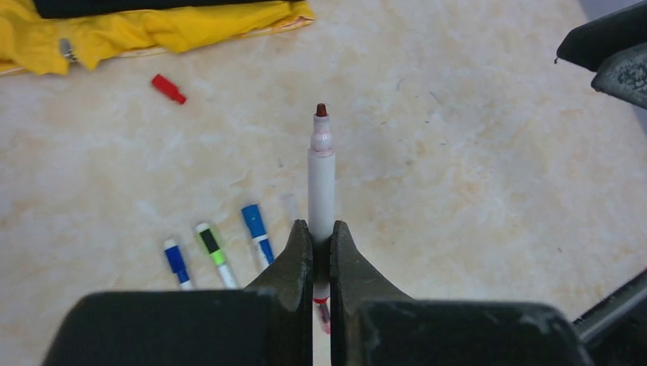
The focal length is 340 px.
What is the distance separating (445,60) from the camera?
463 mm

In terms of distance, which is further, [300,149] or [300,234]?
[300,149]

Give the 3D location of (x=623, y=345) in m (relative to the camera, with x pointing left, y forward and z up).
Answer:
(-0.385, 0.434, -0.208)

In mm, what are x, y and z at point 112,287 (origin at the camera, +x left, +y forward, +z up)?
(182, 293, -90)

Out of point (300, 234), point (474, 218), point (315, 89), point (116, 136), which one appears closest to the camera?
point (300, 234)

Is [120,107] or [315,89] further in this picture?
[315,89]

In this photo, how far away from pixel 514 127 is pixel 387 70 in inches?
8.00

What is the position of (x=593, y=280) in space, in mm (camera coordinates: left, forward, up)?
(-367, 458, -133)

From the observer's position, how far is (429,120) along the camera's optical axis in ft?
1.422

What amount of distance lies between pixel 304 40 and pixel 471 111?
23.9cm

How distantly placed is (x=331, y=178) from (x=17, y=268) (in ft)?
1.011

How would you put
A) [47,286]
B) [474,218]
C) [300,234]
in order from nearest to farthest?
[300,234] → [47,286] → [474,218]

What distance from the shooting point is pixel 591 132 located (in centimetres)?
52.2

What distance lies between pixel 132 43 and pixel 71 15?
52mm

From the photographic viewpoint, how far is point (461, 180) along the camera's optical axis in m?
0.428

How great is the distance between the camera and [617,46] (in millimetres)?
145

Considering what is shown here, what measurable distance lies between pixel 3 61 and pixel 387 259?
1.328ft

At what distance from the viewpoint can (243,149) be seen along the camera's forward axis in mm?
354

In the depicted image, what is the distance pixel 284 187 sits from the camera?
1.175 ft

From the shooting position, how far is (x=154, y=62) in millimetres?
345

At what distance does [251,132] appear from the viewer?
0.360m

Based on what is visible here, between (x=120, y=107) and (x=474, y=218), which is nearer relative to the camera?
(x=120, y=107)

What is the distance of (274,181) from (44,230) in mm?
202
